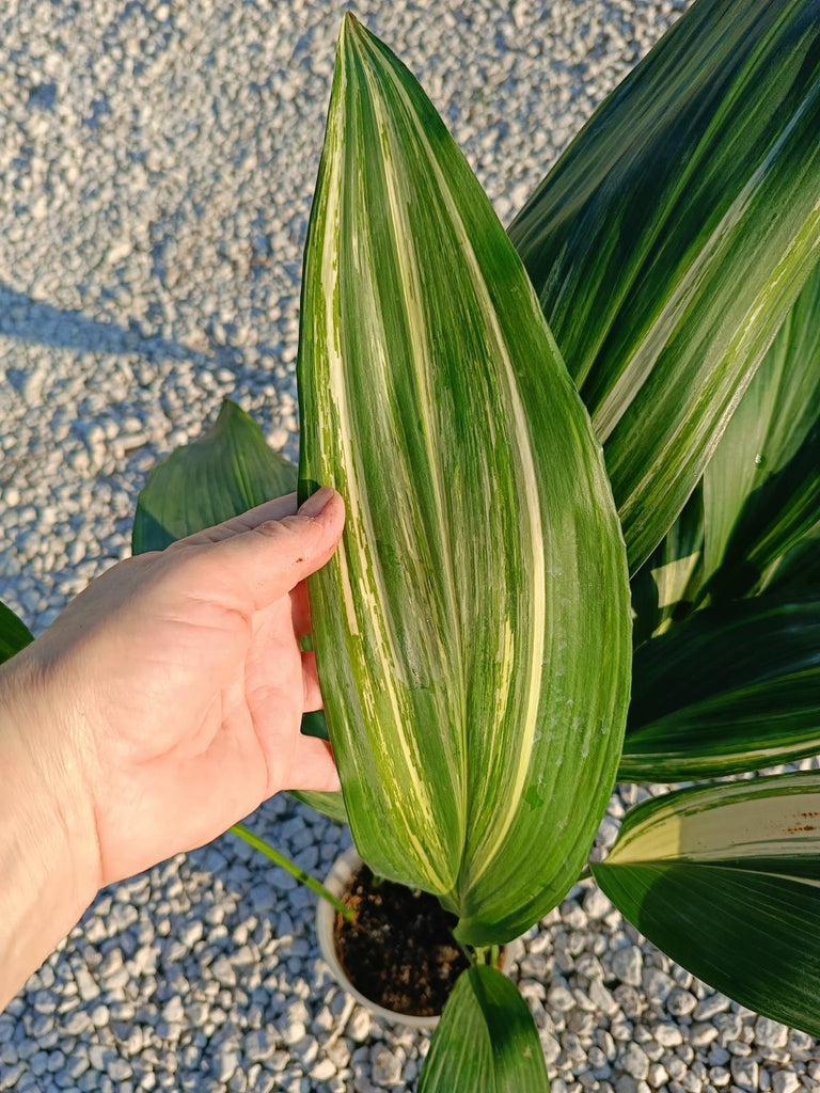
Between the large green leaf at 450,522 and the white plastic pot, the one that comes first in depth is the large green leaf.
To fit around the large green leaf at 450,522, the fingers should spread 13 cm.
The real-world length of the large green leaf at 450,522 comes to approximately 39 cm.
